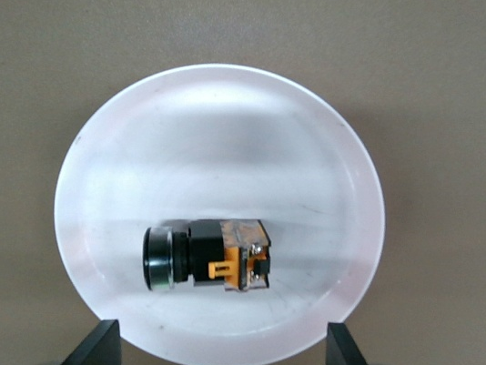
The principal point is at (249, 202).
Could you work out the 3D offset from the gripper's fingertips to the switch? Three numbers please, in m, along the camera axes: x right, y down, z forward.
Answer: (-0.012, -0.031, 0.023)
